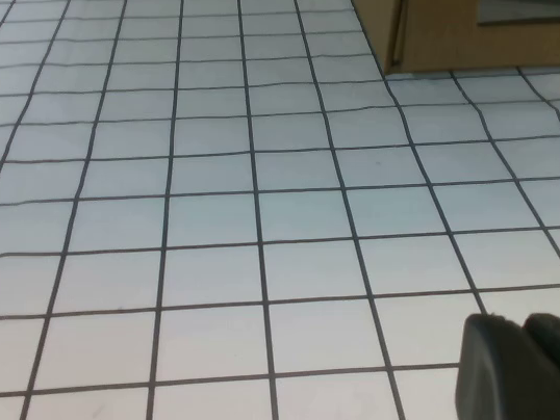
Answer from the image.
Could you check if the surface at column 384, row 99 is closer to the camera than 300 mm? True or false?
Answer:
False
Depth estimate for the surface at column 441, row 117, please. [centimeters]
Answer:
40.6
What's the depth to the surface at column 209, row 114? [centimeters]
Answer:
40.7
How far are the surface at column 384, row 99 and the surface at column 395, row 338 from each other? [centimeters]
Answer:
20.0
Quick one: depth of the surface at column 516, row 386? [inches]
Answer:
3.5
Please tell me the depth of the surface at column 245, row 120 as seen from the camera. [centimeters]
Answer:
40.3
